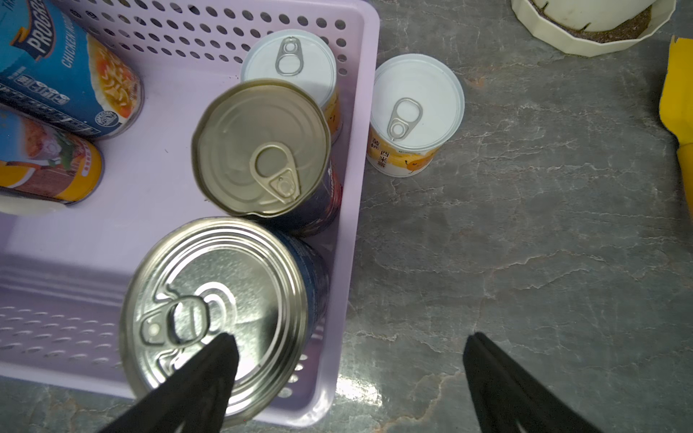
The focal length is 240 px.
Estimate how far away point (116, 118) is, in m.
0.234
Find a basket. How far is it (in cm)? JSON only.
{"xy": [73, 253], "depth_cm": 22.7}
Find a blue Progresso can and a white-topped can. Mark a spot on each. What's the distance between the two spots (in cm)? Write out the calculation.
Blue Progresso can: at (263, 169), depth ≈ 12.9 cm
White-topped can: at (417, 110), depth ≈ 18.5 cm
Difference across the image ≈ 11.0 cm
Depth difference = 18.5 − 12.9 = 5.6 cm
Straight-line distance = √(difference across the image² + depth difference²) = √(11.0² + 5.6²) = 12.3 cm
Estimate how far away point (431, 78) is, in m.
0.188
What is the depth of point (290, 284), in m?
0.113
